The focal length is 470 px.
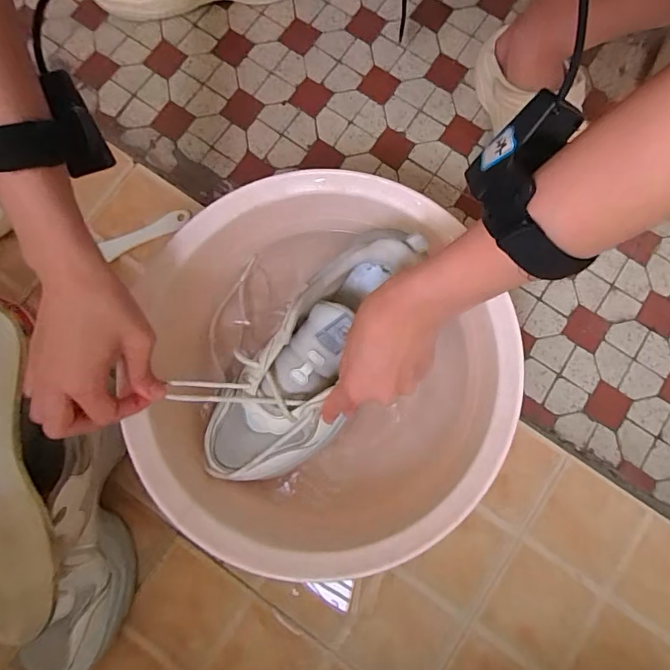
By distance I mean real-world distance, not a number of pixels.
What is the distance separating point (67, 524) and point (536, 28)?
0.62m

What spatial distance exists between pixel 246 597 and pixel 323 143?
51.3cm

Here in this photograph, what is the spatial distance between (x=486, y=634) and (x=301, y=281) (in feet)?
1.34

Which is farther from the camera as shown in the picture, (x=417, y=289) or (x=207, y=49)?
(x=207, y=49)

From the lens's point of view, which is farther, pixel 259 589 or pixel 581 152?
pixel 259 589

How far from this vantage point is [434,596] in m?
0.49

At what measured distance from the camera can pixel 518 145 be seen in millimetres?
245

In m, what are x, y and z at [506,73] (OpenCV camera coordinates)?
(0.182, -0.277, 0.459)

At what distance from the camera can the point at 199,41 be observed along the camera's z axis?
0.60m

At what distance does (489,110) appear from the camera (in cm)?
51.3

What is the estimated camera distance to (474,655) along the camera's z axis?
48.6 centimetres

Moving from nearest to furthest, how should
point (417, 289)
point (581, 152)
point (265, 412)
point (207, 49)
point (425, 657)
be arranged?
point (581, 152)
point (417, 289)
point (265, 412)
point (425, 657)
point (207, 49)

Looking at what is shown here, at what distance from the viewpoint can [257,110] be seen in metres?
0.58

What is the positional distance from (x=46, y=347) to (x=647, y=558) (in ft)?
1.91

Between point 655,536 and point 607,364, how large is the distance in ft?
0.59

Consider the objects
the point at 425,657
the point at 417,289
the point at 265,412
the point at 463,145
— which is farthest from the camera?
the point at 463,145

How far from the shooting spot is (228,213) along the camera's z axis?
17.60 inches

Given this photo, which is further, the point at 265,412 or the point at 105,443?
the point at 105,443

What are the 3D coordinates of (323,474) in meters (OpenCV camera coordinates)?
(-0.008, 0.137, 0.486)

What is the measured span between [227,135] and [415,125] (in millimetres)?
232

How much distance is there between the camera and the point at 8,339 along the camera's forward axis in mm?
418

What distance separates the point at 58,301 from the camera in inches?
13.80

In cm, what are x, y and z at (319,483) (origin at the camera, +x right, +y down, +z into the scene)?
(-1.2, 14.4, 48.0)
